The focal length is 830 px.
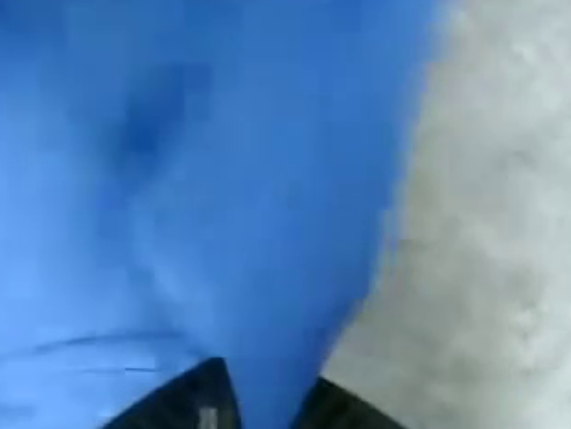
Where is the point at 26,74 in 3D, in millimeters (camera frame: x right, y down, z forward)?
(-39, -21, 127)

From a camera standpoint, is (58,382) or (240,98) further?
(58,382)

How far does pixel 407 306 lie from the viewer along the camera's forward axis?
17.1 cm

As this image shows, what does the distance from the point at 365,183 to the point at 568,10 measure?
0.04m

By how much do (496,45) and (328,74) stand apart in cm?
3.1

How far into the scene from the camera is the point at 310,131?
13.4cm

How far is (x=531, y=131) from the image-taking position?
0.491ft

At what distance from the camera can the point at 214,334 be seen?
150 mm

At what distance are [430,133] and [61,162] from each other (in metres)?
0.06

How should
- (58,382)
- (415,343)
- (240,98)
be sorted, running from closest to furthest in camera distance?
(240,98) → (58,382) → (415,343)

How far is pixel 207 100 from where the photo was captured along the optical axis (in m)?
0.13

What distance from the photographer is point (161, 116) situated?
132 millimetres

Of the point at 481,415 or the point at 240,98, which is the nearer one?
the point at 240,98

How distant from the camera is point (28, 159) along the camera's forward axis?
13.4 centimetres

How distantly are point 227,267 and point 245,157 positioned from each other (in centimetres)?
2.1

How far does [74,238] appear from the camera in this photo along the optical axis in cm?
14.3

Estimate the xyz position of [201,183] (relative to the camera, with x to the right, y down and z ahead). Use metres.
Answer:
(-0.014, -0.005, 0.137)

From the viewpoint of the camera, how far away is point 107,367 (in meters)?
0.15

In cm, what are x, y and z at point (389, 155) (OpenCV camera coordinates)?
(1.8, -1.0, 14.1)

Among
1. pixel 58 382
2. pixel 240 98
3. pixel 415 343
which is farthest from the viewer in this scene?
pixel 415 343

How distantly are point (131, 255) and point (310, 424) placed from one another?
0.151 ft

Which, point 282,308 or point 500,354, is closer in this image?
point 282,308
